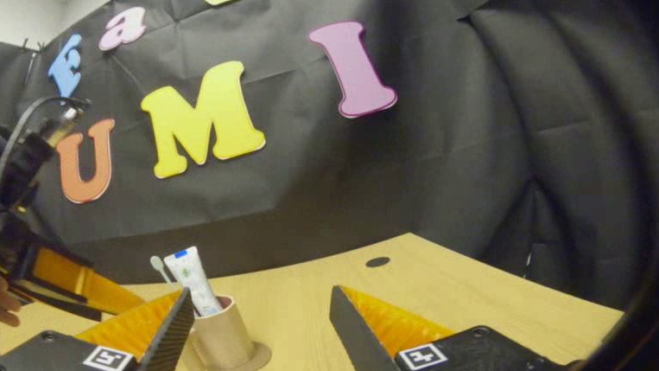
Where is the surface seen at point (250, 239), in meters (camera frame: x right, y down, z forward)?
(-0.205, 0.166, 0.699)

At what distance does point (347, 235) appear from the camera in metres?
0.707

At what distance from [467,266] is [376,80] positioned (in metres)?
0.508

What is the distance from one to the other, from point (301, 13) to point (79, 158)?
986 millimetres

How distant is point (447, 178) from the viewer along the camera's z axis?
2.153 ft

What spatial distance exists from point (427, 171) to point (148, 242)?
81.3 cm

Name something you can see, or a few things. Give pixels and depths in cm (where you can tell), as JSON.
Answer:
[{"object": "toothpaste", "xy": [192, 277], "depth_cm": 28.2}, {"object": "cup", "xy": [224, 335], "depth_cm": 25.2}, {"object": "toothbrush", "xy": [159, 266]}, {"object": "round tan coaster", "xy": [248, 366], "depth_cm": 27.5}]

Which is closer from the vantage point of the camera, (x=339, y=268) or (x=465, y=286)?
(x=465, y=286)

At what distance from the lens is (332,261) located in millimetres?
663

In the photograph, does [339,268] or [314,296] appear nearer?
[314,296]

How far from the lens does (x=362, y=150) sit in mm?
664

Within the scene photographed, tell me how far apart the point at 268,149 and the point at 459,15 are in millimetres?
753

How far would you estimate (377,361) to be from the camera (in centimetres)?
8.0

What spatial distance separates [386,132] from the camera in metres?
0.655

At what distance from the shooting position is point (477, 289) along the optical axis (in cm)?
34.5

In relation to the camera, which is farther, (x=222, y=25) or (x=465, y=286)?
(x=222, y=25)

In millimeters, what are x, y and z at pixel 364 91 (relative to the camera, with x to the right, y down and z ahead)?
(93, -255, 637)

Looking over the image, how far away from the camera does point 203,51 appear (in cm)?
71.9
